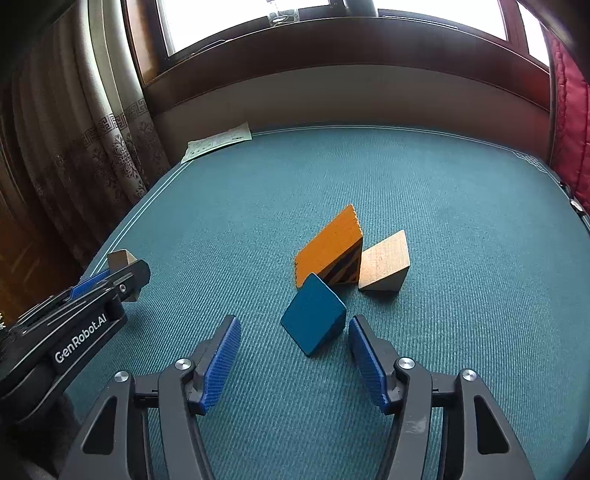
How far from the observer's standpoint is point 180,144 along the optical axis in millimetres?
528

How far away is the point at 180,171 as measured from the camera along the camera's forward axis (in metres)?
0.35

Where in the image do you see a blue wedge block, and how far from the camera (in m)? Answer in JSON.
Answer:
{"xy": [314, 318], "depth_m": 0.120}

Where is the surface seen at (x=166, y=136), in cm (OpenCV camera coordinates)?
(-38.2, -36.2, 51.3)

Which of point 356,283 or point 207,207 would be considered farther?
point 207,207

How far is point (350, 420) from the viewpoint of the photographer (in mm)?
93

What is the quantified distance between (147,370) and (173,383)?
0.10 meters

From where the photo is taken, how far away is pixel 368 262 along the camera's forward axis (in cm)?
14.7

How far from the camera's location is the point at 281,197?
22.6 cm

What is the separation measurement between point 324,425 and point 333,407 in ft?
0.04

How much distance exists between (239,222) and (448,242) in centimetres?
18.7

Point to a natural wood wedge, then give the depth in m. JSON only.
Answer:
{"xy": [382, 263], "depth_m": 0.135}

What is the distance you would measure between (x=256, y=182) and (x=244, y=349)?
0.640 ft

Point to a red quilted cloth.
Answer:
[572, 122]

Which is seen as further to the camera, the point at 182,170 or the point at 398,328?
the point at 182,170

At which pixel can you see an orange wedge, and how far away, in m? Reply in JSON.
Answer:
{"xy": [327, 247], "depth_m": 0.137}

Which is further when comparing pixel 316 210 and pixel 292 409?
pixel 316 210

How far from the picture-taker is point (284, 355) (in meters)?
0.12

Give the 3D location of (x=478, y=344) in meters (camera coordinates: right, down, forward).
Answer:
(0.111, 0.052, 0.099)

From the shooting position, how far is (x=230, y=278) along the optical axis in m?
0.17

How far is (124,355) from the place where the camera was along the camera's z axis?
0.13m
